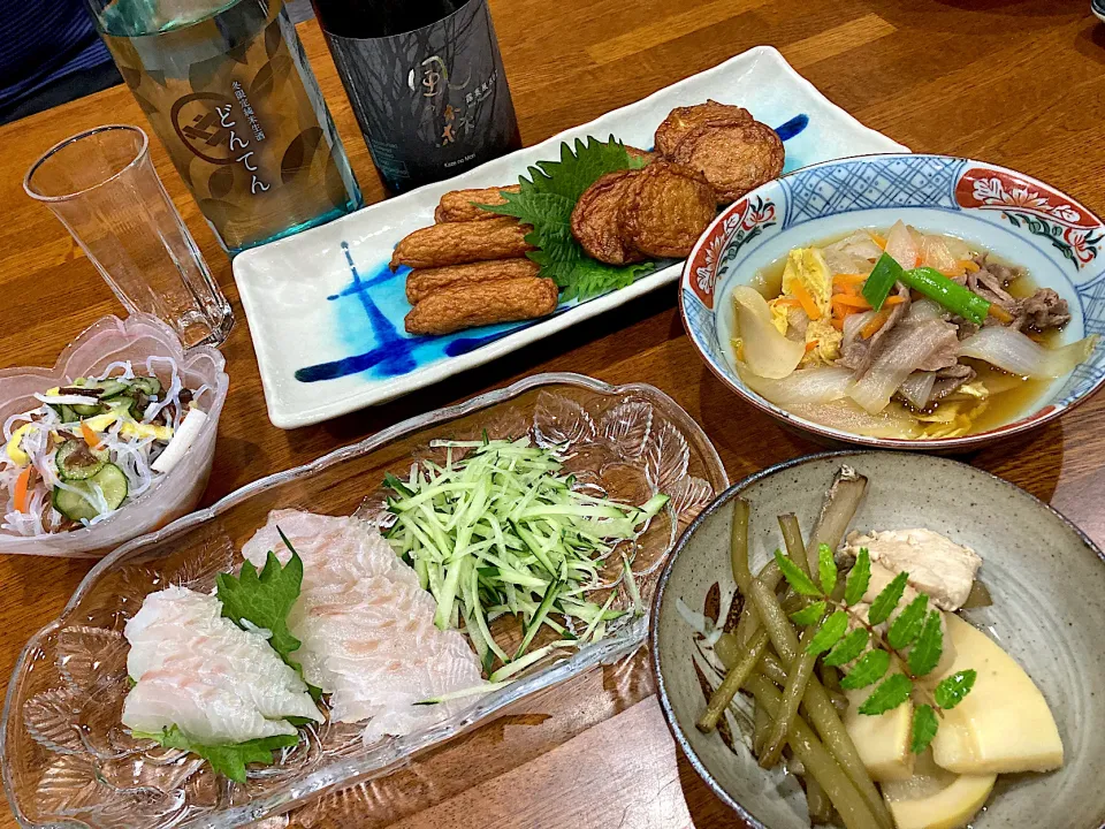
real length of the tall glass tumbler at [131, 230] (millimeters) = 130
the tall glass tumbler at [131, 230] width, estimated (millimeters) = 50
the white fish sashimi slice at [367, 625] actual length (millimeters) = 99
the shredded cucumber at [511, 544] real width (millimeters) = 84
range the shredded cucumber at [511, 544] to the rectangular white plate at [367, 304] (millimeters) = 187
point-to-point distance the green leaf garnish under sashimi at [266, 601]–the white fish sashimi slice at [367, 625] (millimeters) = 40
